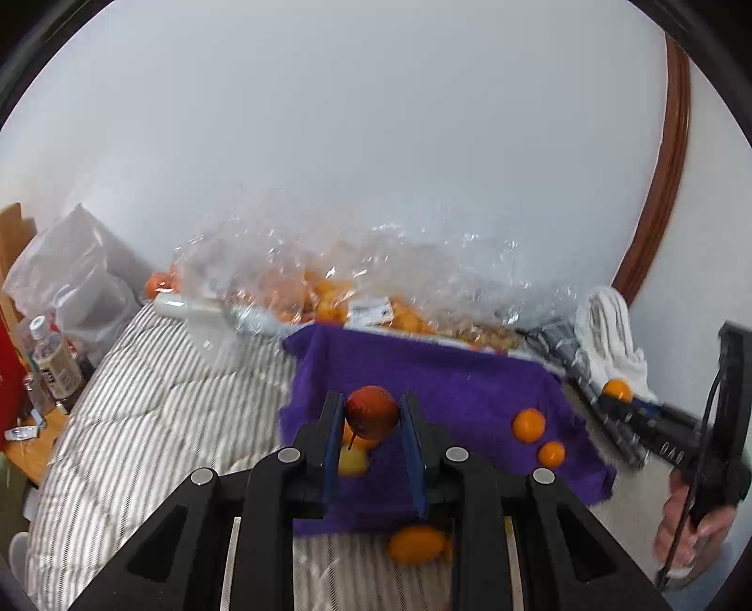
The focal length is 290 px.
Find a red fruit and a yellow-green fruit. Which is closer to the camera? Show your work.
Red fruit: at (372, 412), depth ≈ 11.6 cm
Yellow-green fruit: at (353, 461), depth ≈ 20.2 cm
Compare the depths: 11.6 < 20.2
Answer: red fruit
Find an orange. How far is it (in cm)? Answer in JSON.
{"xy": [528, 425], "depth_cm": 27.3}
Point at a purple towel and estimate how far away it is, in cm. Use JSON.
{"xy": [471, 393], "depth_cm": 33.6}
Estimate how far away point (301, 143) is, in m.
0.332
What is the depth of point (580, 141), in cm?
34.5
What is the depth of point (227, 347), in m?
0.296
